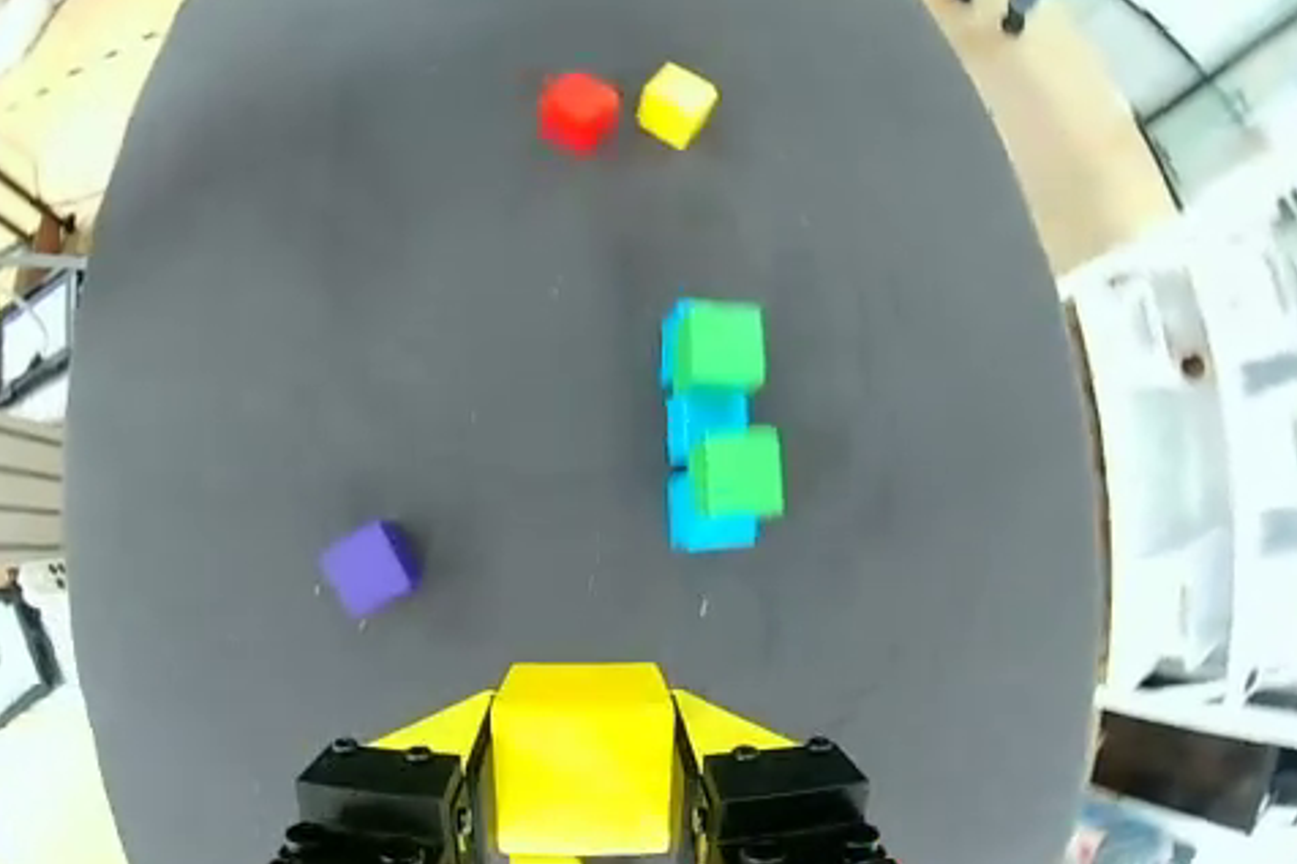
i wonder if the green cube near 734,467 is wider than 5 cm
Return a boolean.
False
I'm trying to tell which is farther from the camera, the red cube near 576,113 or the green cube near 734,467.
The red cube
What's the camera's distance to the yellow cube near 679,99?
~25.4 cm
